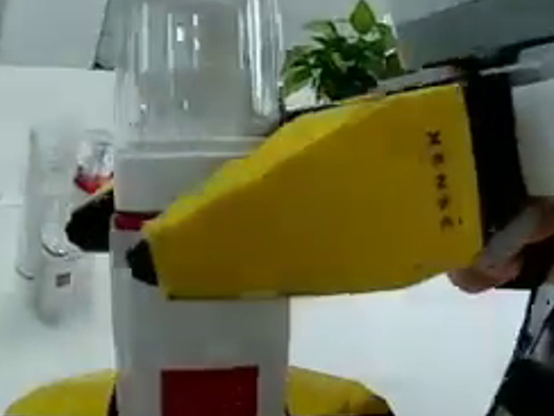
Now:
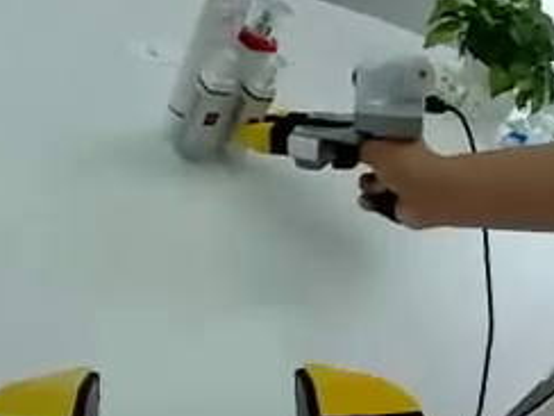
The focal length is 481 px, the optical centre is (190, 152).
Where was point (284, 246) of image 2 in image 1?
hidden
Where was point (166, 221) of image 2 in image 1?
hidden
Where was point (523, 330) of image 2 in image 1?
[450, 384]
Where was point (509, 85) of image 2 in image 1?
hidden
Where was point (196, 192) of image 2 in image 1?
[65, 360]
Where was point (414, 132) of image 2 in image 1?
hidden
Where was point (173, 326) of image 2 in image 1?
out of view
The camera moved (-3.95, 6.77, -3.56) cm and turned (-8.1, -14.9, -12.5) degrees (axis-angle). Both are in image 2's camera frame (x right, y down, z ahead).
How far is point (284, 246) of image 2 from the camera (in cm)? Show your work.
In image 1: hidden, so can't triangulate
Depth by eye ≈ 42.2 cm
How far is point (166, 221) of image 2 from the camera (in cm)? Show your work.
In image 1: hidden, so can't triangulate
Depth by eye ≈ 39.9 cm
